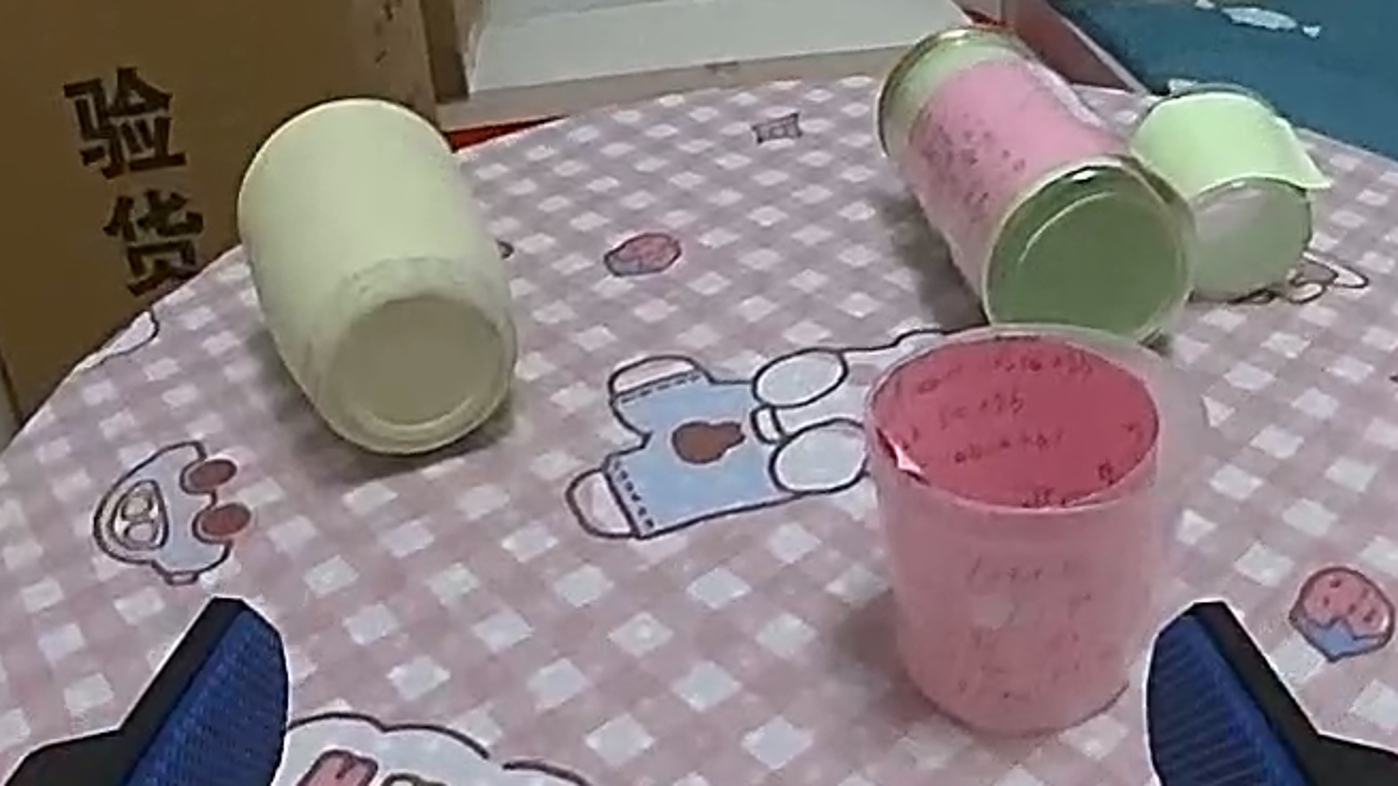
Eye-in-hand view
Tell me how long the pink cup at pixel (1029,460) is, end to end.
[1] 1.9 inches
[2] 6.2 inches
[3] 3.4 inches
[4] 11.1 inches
3
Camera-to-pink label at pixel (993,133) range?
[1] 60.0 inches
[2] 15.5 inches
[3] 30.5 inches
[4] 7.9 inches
2
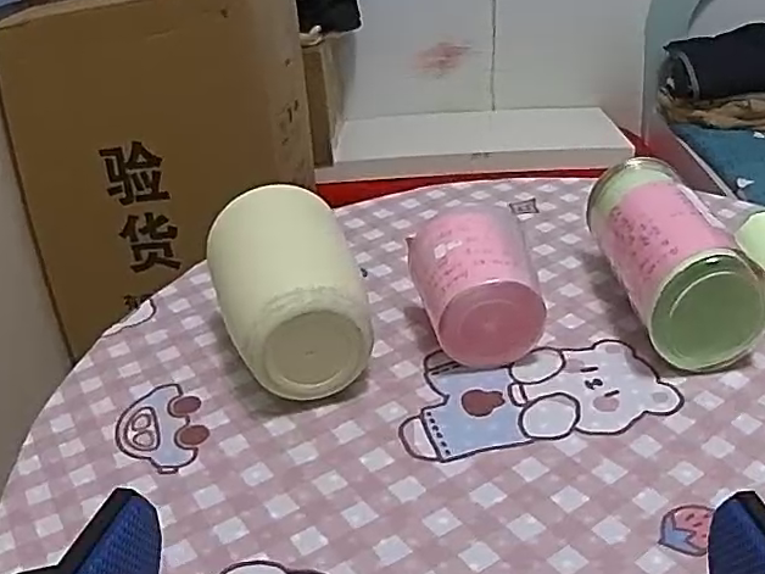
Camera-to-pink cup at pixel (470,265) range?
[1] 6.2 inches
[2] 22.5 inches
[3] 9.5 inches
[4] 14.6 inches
4
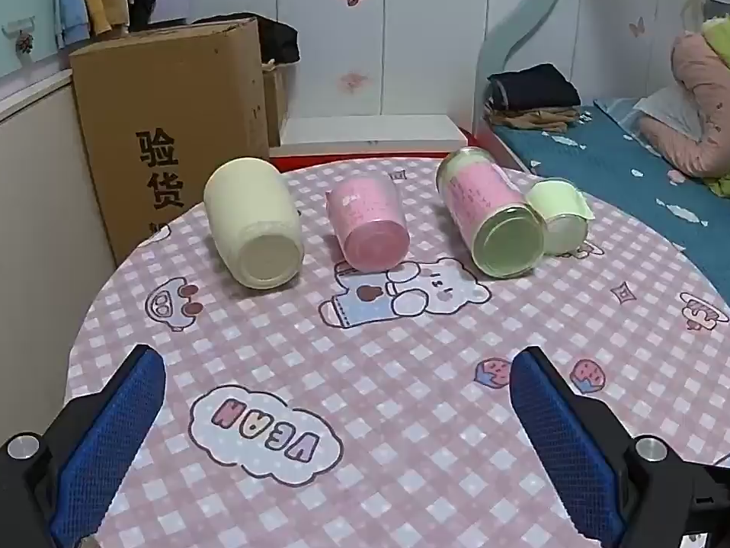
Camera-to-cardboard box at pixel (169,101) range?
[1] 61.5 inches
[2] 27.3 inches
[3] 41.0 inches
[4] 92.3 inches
3
